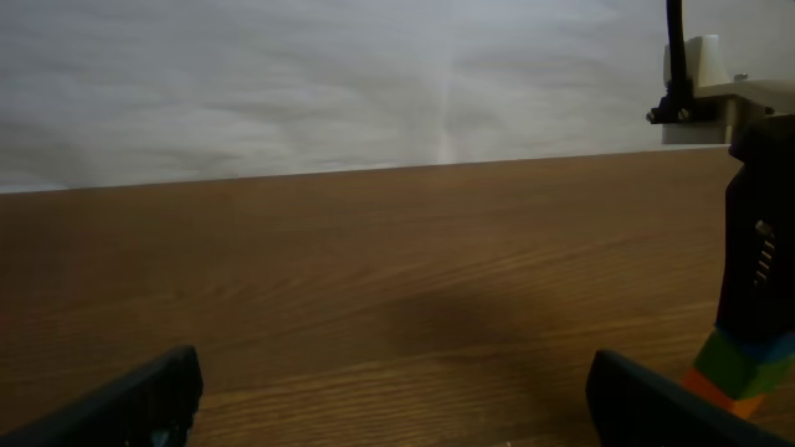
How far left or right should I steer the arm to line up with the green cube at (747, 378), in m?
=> Right 0.182 m
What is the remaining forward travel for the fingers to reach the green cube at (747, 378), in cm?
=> About 9.3 cm
